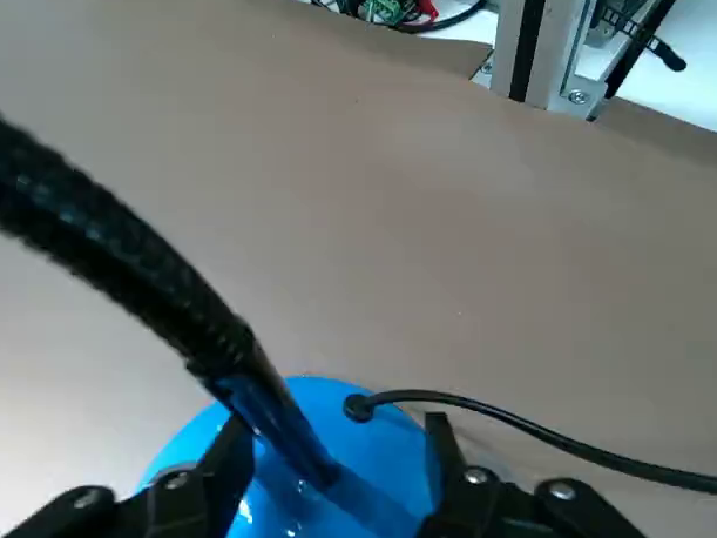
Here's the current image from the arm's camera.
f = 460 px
1. Find the distance between the black gooseneck near 120,278 and the camera. (in cm)
I'd estimate 4.7 cm.
2. Compute the depth of the point at 407,24 in camera coordinates. (in cm)
About 35.9 cm from the camera.
3. The point at 696,473 further away than the point at 251,109? Answer yes or no.
No
4. what is distance of the point at 512,91 to the camera
(in cm)
About 27.0 cm.
5. How far is it from the black gooseneck near 120,278 over to the point at 496,435? (in cm)
It's about 17.3 cm.
6. The point at 512,91 to the point at 437,206, how far? (in cm)
I get 9.1 cm.
7. Figure out whether the point at 437,206 or the point at 496,435 is nearer the camera.
Going with the point at 496,435.
8. Check whether the distance from the camera to the point at 690,352 is below 10 cm. Answer yes or no.
No
